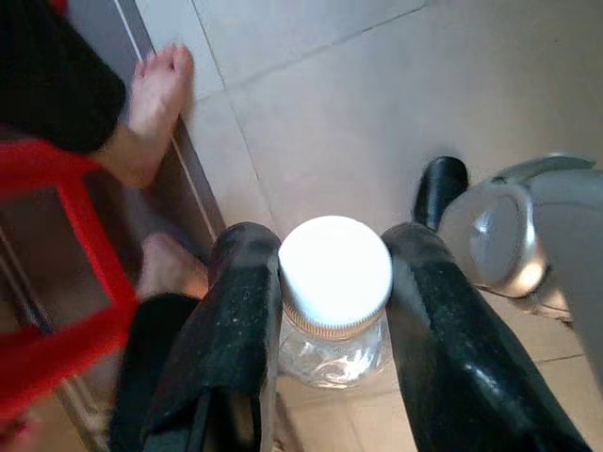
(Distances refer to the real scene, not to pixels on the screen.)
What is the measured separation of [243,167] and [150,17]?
28.5cm

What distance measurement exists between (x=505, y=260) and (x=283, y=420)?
0.650m

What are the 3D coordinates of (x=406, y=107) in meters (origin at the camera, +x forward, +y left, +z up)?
(0.580, -0.157, 0.178)

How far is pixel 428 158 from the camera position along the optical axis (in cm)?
59.4

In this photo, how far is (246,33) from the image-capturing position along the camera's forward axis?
0.596 m

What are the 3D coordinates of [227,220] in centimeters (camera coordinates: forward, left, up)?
(67.6, 13.7, 0.5)

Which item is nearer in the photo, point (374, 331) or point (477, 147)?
point (374, 331)

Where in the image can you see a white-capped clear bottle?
(334, 293)

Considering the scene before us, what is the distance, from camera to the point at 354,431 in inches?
28.71

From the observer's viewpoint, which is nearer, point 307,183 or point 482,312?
point 482,312

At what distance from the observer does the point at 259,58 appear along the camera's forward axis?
0.602m

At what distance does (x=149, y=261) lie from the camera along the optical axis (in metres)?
0.614

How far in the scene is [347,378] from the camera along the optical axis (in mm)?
104

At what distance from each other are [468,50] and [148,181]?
54.2 cm

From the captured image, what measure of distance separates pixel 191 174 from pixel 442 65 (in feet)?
1.453

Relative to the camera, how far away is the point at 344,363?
3.99 inches

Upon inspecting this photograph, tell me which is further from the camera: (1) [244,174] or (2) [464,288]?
(1) [244,174]

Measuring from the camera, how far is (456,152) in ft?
1.924
